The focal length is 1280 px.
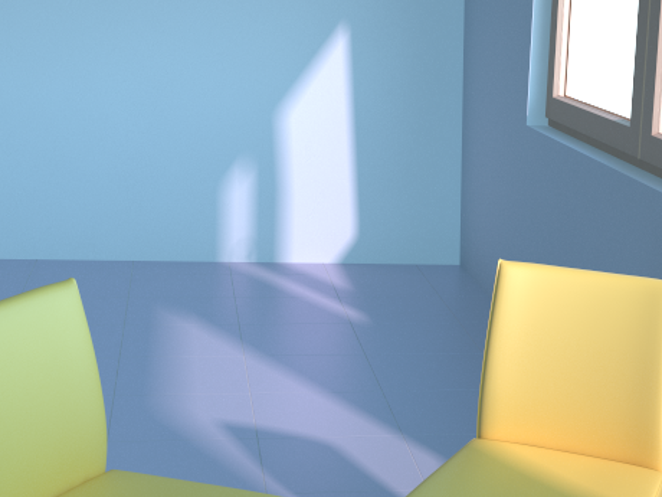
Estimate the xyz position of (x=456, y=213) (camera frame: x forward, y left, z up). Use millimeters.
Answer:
(5351, -530, 146)

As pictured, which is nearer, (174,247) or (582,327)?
(582,327)

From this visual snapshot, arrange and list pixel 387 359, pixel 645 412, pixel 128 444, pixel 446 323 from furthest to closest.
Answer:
pixel 446 323
pixel 387 359
pixel 128 444
pixel 645 412

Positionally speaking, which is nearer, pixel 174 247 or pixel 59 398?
pixel 59 398

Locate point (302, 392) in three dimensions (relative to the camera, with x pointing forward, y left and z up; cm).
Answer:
(376, 8, -42)

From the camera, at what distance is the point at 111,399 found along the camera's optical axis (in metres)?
3.66

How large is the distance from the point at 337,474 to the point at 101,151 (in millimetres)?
2398

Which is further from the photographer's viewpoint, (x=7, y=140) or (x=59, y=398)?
(x=7, y=140)

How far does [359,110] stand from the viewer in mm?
5261

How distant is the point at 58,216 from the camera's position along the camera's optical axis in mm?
5222

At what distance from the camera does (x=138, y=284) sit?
4.91m

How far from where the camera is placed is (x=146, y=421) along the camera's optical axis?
3.50 meters

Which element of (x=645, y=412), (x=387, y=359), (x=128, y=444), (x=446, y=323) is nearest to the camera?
(x=645, y=412)

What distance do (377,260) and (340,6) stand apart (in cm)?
106

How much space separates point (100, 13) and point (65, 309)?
10.4 feet

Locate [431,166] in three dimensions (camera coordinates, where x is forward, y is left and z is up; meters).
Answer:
(5.32, -0.42, 0.34)

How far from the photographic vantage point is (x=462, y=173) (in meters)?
5.31

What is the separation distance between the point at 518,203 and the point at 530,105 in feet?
1.15

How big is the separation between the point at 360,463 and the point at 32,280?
2110 mm

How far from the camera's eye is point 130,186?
17.1 ft

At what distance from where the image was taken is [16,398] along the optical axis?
203 cm

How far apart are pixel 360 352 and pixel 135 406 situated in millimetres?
847

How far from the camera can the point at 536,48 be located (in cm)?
428
